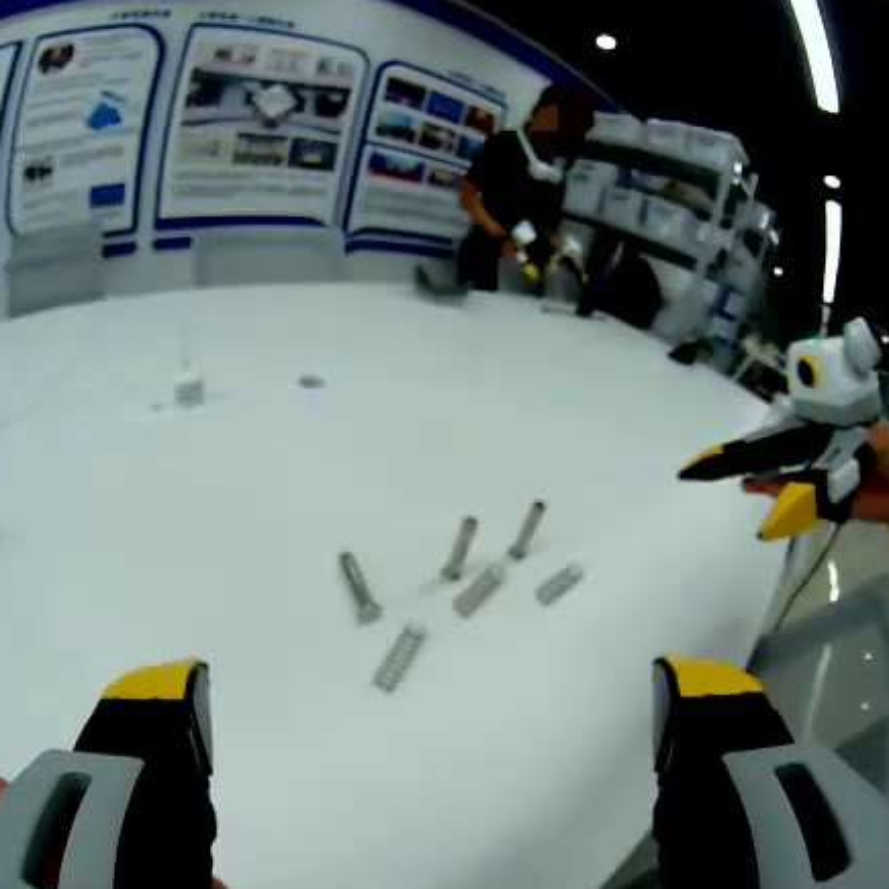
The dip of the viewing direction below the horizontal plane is 30 degrees.
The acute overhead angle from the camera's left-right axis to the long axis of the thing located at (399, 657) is 67 degrees.
